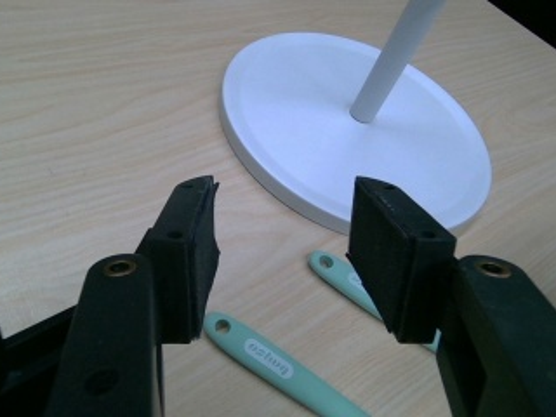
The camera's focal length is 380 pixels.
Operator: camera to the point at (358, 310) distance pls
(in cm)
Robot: about 20.1 centimetres
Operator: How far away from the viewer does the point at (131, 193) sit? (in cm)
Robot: about 20.3 centimetres
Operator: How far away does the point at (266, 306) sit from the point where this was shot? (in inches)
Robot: about 7.4 inches
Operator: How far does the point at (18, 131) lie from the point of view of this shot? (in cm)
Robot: about 20.6 centimetres
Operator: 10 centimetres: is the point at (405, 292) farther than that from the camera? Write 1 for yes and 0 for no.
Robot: 0
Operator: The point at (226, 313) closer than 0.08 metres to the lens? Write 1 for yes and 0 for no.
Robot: 0
